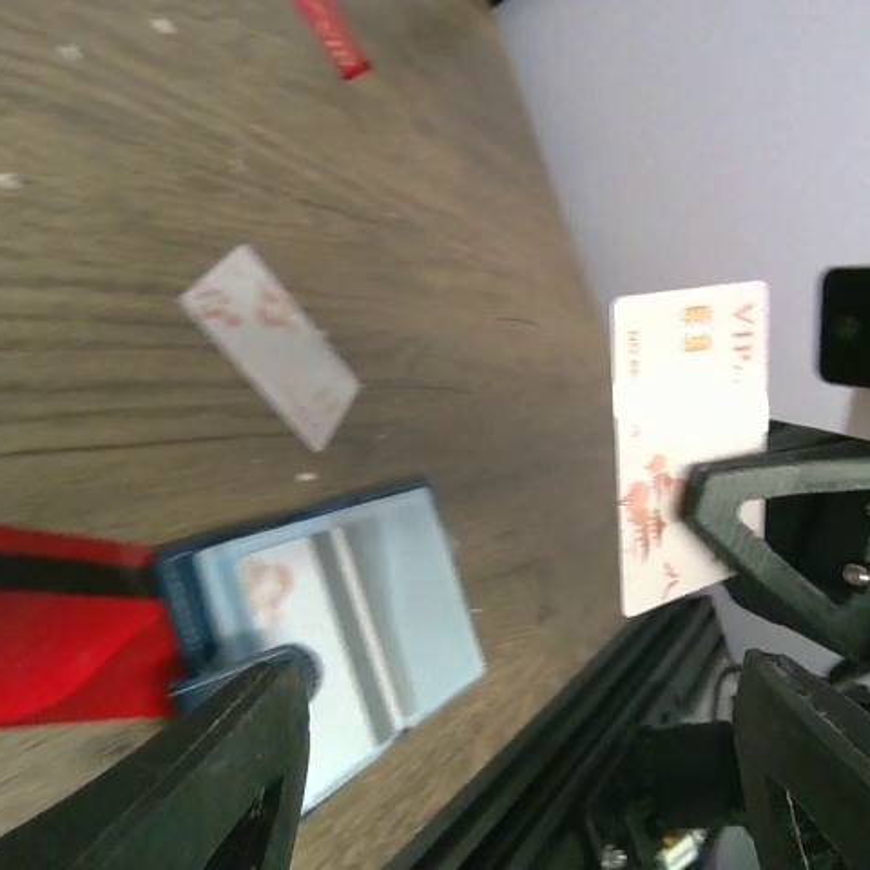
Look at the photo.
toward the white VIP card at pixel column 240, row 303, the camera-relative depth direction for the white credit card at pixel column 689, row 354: farther
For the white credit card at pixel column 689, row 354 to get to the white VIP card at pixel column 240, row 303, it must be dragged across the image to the left.
